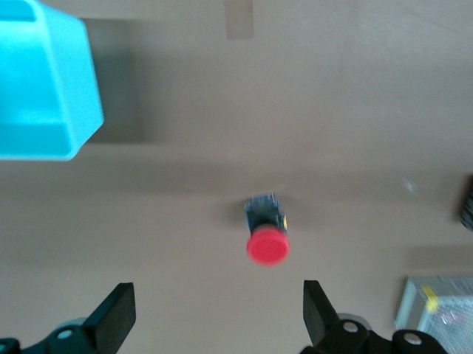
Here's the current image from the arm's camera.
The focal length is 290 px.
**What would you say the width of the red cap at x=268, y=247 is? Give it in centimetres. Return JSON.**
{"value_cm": 4}

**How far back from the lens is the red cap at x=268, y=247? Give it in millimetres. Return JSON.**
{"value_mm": 250}

